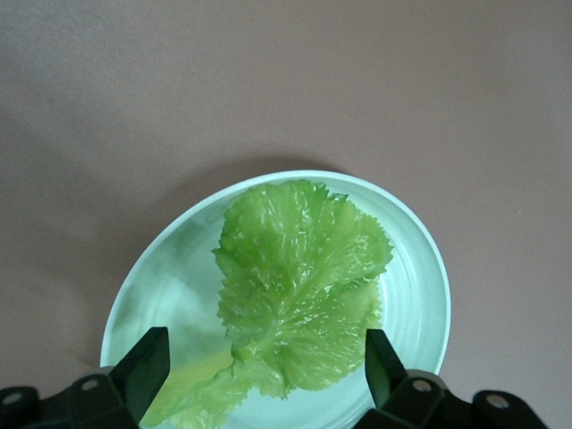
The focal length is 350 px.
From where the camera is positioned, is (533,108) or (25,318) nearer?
(25,318)

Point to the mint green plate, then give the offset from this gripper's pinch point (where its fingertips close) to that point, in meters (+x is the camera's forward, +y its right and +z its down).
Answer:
[420, 296], offset (0.057, 0.095, -0.012)

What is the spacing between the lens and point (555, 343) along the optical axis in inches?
11.62

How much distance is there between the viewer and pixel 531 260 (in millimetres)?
267

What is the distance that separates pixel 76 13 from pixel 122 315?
0.448 ft

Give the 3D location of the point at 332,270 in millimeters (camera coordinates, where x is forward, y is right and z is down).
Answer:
(160, 20, 24)

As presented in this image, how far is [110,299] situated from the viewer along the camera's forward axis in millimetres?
179

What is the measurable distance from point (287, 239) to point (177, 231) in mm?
52

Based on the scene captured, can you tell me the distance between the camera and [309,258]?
0.16 metres

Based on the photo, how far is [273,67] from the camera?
18.2 centimetres

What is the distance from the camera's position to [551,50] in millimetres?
235

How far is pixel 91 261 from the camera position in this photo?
173mm

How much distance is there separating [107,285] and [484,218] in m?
0.24

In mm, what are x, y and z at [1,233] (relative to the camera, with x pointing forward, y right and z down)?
(159, -133, 7)

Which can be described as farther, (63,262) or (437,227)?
(437,227)

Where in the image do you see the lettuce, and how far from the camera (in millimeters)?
(299, 287), 157 millimeters

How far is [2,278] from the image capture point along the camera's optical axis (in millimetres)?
163

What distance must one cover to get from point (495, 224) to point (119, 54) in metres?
0.26

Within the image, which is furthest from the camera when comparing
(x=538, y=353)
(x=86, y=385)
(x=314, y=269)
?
(x=538, y=353)
